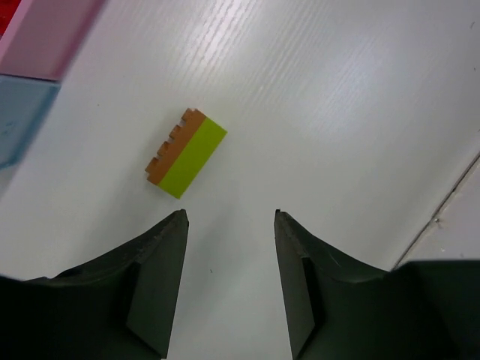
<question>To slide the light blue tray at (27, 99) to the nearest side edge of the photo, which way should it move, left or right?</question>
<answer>left</answer>
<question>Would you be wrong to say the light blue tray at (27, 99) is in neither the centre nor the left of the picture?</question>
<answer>yes</answer>
